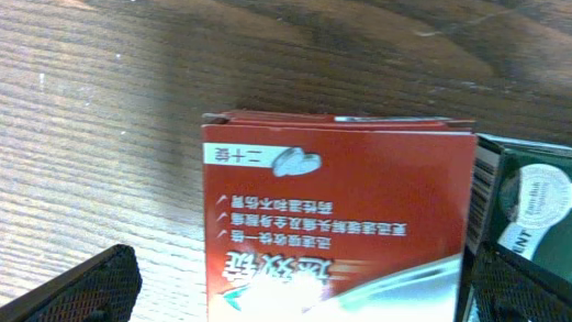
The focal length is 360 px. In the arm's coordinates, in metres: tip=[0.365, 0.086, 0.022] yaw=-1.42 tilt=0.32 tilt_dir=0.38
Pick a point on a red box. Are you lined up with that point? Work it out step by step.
Red box: at (336, 191)
Where the gripper would land: (293, 258)
Gap right in the picture ≈ 0.011 m
Gap up in the picture ≈ 0.020 m
Picture right, in the arm's axes = (cos(yaw), sin(yaw)) = (cos(-1.42), sin(-1.42)) = (0.150, -0.989)
Picture up, in the arm's axes = (-sin(yaw), cos(yaw)) = (0.989, 0.150)
Move = gap right × picture right + gap up × picture up = 0.011 × (0.150, -0.989) + 0.020 × (0.989, 0.150) = (0.021, -0.008) m
New position = tip + move = (0.365, 0.086) + (0.021, -0.008) = (0.386, 0.078) m
Length of the move = √(0.021² + (-0.008)²) = 0.022 m
Lined up (within 0.02 m)? 0.022 ≥ 0.02, so no
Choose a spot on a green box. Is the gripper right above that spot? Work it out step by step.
Green box: at (559, 195)
Where the gripper would land: (293, 258)
Gap right in the picture ≈ 0.073 m
Gap up in the picture ≈ 0.017 m
Picture right, in the arm's axes = (cos(yaw), sin(yaw)) = (cos(-1.42), sin(-1.42)) = (0.150, -0.989)
Picture up, in the arm's axes = (-sin(yaw), cos(yaw)) = (0.989, 0.150)
Move = gap right × picture right + gap up × picture up = 0.073 × (0.150, -0.989) + 0.017 × (0.989, 0.150) = (0.028, -0.070) m
New position = tip + move = (0.365, 0.086) + (0.028, -0.070) = (0.393, 0.016) m
Length of the move = √(0.028² + (-0.070)²) = 0.075 m
Lined up (within 0.02 m)? 0.075 ≥ 0.02, so no
